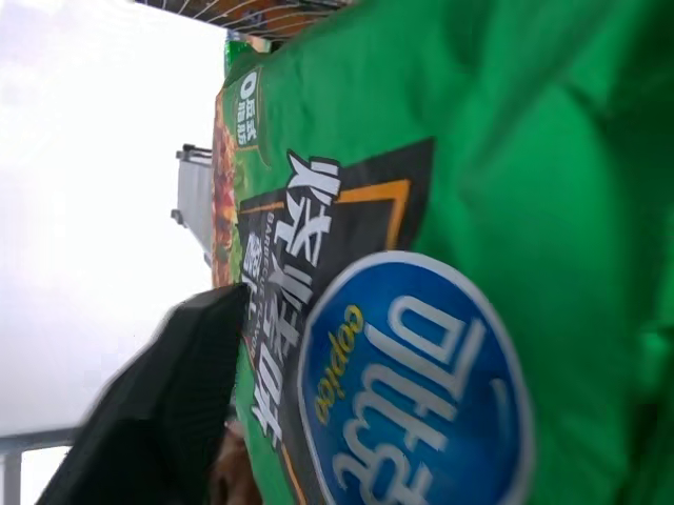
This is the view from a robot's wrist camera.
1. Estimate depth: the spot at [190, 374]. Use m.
0.072 meters
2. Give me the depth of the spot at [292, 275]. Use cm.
10.0 centimeters
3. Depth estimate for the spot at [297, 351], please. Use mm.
98 millimeters
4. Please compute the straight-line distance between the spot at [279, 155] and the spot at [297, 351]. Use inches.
2.0 inches
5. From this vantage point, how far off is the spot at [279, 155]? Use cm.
10.7 centimeters
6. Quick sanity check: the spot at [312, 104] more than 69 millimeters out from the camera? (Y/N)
Y
